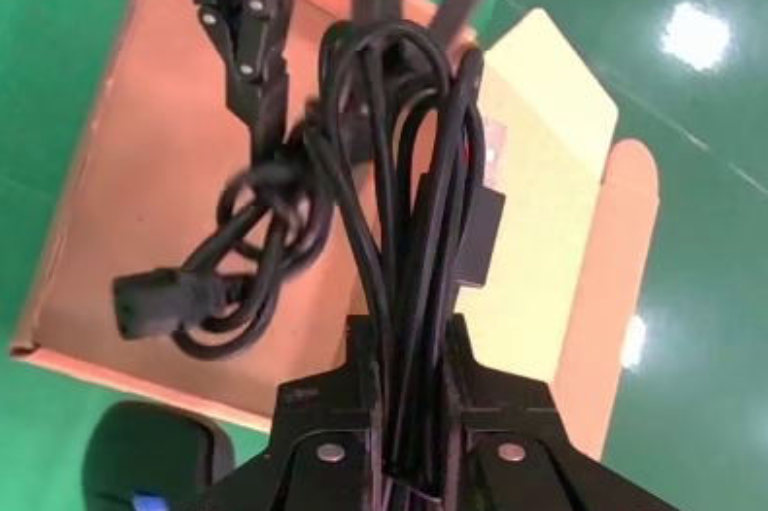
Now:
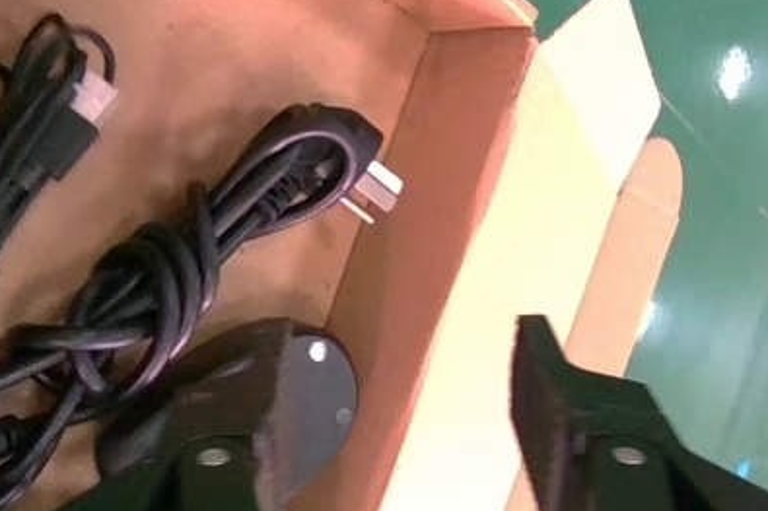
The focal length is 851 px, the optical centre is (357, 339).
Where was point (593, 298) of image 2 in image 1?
[593, 271]
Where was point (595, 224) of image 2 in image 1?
[583, 212]
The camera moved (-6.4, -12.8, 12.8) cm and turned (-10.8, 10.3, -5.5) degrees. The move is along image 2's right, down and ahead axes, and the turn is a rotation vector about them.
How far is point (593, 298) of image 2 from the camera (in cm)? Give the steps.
Match in image 1: (593, 271)
Lens distortion: small
Without the rotation = (593, 271) rotated by (10.8, -10.3, 5.5) degrees = (452, 126)
Shift in y = 126 - 298 = -172 px
Pixels from centre = 126 - 339 = -213 px
Depth = (focal length × move down - pixels from centre × move ahead) / shift = (851 × (-12.8) - (-213) × 12.8) / (-172) = (-10892.8 - (-2726.4)) / (-172) = -8166.4 / (-172) = 47.5 cm
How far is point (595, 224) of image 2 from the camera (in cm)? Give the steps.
Match in image 1: (583, 212)
Lens distortion: small
Without the rotation = (583, 212) rotated by (10.8, -10.3, 5.5) degrees = (450, 64)
Shift in y = 64 - 224 = -160 px
Pixels from centre = 64 - 339 = -275 px
Depth = (focal length × move down - pixels from centre × move ahead) / shift = (851 × (-12.8) - (-275) × 12.8) / (-160) = (-10892.8 - (-3520)) / (-160) = -7372.8 / (-160) = 46.1 cm
